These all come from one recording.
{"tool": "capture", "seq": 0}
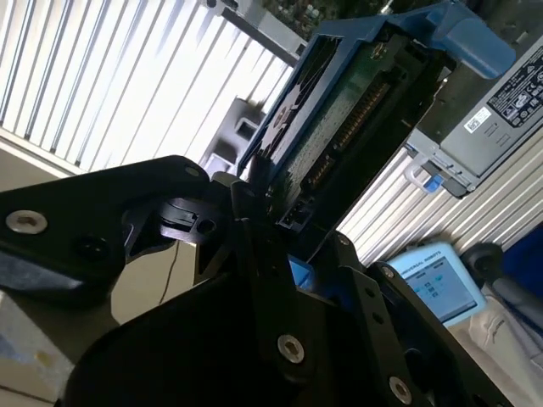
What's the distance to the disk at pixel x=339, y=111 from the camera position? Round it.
12 cm

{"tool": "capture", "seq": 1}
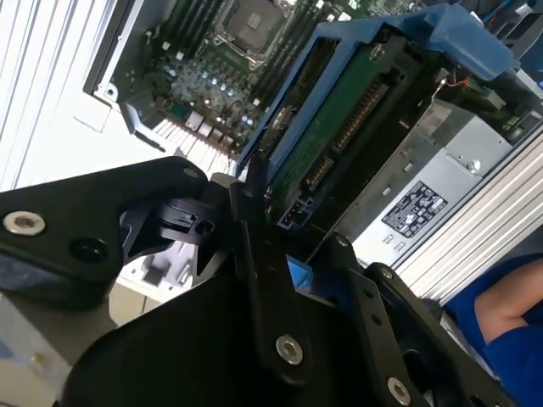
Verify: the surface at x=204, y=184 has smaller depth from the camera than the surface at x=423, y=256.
Yes

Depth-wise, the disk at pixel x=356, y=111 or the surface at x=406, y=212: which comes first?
The disk at pixel x=356, y=111

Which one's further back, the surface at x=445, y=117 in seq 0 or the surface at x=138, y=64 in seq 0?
The surface at x=138, y=64 in seq 0

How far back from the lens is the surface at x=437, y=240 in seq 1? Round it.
42 cm

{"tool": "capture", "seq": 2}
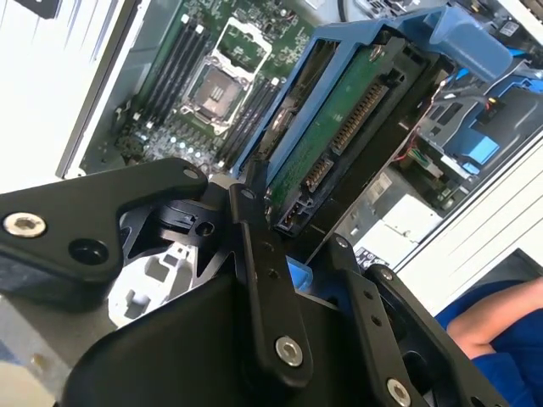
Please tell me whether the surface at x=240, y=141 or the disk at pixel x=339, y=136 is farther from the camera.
The surface at x=240, y=141

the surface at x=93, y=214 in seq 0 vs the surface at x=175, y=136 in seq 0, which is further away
The surface at x=175, y=136 in seq 0

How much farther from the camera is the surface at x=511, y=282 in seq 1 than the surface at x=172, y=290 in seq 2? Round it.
23 cm

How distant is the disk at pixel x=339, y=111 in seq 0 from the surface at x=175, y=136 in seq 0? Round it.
44 cm

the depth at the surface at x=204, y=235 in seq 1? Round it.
11 cm

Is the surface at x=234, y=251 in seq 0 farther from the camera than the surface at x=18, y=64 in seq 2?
No

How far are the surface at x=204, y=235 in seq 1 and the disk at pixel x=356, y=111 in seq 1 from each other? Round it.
7 cm

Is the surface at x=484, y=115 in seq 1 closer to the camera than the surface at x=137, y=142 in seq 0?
Yes

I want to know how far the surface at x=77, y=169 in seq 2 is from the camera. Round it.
37 cm

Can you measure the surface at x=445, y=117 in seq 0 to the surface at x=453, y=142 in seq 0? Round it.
4 cm

